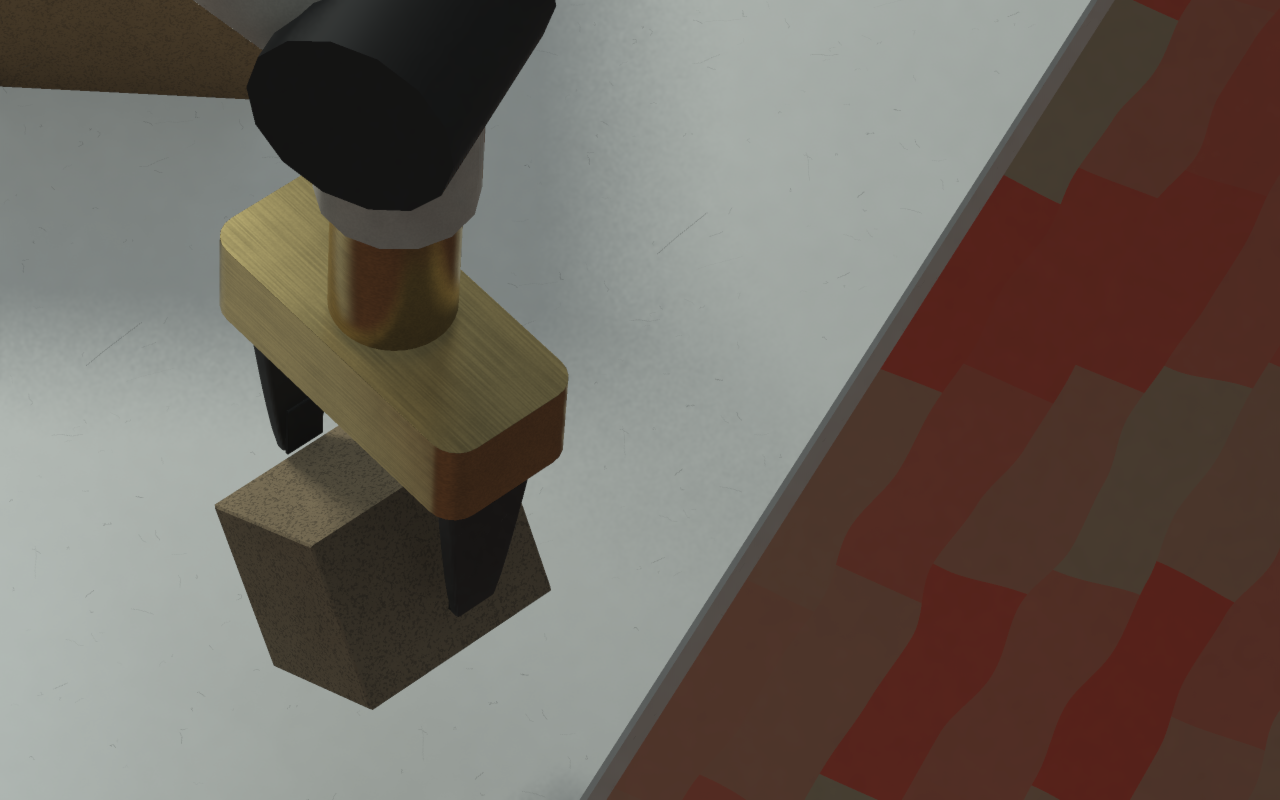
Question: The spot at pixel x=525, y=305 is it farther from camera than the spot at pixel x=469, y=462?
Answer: yes

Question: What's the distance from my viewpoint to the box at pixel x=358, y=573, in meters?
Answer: 2.02

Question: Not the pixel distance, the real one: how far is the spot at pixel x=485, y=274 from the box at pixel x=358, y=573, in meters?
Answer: 0.30

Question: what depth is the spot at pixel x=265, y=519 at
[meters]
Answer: 2.04

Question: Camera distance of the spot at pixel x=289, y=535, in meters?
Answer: 2.02

